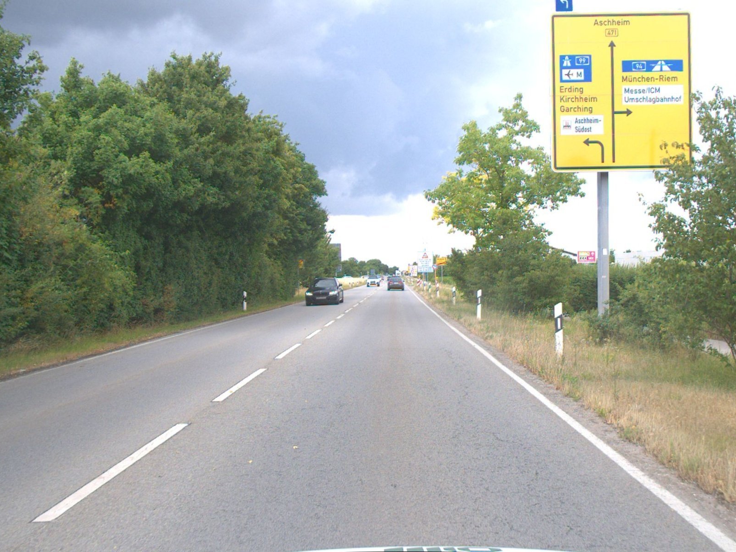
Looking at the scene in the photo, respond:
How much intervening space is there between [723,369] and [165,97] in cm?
2138

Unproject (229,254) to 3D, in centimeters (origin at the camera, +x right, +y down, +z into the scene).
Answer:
(-619, -91, 3354)

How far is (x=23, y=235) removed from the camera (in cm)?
1573

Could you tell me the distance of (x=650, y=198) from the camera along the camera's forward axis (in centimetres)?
1074

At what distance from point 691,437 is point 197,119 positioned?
22.0 m

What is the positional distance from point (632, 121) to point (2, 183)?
13537mm

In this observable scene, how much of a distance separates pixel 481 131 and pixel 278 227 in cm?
1443

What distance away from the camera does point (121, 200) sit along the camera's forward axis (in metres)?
20.7

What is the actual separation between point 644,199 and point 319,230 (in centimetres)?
4164

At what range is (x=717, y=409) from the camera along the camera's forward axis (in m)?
7.53

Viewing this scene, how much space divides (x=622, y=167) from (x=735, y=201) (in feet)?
28.7

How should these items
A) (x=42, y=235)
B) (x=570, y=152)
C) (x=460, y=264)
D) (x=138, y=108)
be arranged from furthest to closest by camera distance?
(x=460, y=264) > (x=138, y=108) > (x=570, y=152) > (x=42, y=235)

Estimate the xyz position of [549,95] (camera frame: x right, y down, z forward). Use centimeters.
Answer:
(428, -406, 1730)

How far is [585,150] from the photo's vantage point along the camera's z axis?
1732 centimetres

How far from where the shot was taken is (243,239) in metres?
34.5

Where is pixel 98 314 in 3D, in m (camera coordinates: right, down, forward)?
(-6.49, 0.89, 18.25)

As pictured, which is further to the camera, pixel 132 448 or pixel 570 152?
pixel 570 152

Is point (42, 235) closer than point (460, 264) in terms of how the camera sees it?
Yes

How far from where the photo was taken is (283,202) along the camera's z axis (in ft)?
130

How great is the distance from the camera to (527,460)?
20.4ft

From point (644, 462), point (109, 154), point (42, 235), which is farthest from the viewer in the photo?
point (109, 154)

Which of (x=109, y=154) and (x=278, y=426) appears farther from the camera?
(x=109, y=154)

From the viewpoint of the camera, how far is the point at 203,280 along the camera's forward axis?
29.1m
